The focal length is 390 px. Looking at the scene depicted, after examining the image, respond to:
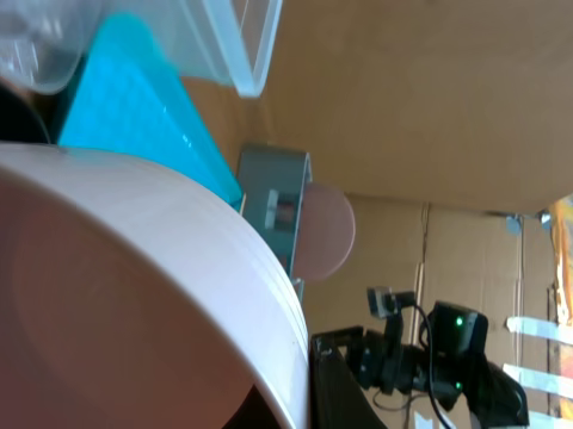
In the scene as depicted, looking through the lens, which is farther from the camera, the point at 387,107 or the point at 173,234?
the point at 387,107

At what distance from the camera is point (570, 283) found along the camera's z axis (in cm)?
119.6

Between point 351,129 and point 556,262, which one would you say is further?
point 556,262

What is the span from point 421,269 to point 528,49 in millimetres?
808

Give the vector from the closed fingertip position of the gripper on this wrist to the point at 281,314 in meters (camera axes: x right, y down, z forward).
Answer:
(-0.005, -0.014, -0.015)

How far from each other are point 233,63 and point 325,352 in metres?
0.115

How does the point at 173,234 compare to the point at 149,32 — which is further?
the point at 149,32

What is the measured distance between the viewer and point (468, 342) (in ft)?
1.632

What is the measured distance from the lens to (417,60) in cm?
61.8

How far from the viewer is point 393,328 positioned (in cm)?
50.6

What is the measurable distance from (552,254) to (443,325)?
0.975m

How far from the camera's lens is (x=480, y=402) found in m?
0.483

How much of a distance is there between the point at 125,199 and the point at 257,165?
0.542m

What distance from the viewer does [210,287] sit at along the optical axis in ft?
0.213

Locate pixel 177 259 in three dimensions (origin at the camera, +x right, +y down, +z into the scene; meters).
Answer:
(-0.017, 0.007, 0.063)

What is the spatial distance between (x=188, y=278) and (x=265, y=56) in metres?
0.148

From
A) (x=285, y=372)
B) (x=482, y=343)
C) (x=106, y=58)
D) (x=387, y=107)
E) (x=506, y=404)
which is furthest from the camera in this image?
(x=387, y=107)

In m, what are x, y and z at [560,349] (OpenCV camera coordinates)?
(0.853, 0.422, 1.149)

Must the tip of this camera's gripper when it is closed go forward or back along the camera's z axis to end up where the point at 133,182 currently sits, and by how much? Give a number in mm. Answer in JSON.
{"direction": "back", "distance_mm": 19}

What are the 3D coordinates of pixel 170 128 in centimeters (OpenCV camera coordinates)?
(-9.8, -7.3, 33.2)

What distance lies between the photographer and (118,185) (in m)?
0.071

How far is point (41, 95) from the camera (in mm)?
186

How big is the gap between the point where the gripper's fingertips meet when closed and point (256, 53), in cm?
14.1

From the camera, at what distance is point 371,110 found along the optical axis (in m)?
0.786

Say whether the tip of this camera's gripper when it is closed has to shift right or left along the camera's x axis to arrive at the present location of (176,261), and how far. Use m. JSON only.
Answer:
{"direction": "left", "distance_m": 0.022}

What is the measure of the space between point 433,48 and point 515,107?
0.752 feet

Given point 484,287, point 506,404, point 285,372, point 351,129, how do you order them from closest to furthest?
1. point 285,372
2. point 506,404
3. point 351,129
4. point 484,287
